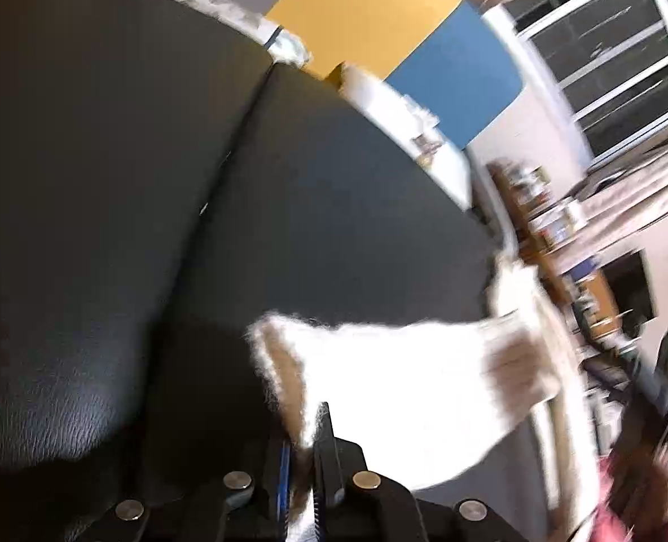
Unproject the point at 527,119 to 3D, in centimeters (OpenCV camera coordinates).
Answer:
(81.9, -66.2, 120.5)

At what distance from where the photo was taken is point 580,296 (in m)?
1.569

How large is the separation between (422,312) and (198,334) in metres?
0.166

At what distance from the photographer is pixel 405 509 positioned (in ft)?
0.193

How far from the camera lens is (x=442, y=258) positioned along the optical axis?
31.1 centimetres

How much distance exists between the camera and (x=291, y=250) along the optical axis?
192mm

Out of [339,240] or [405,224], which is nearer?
[339,240]

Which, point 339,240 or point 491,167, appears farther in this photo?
point 491,167

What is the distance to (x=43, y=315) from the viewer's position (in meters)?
0.095

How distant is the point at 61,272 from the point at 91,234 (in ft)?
0.077

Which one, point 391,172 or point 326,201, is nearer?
point 326,201

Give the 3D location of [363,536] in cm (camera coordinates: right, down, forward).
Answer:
(0.8, 5.5, 5.7)

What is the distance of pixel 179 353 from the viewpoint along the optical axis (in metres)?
0.118

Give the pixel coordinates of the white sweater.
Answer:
[397,376]

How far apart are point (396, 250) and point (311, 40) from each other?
2.374 feet

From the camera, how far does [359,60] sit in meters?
0.773

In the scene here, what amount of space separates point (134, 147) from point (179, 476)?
0.544ft

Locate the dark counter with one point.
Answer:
[53,178]

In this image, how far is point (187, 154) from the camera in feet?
0.602
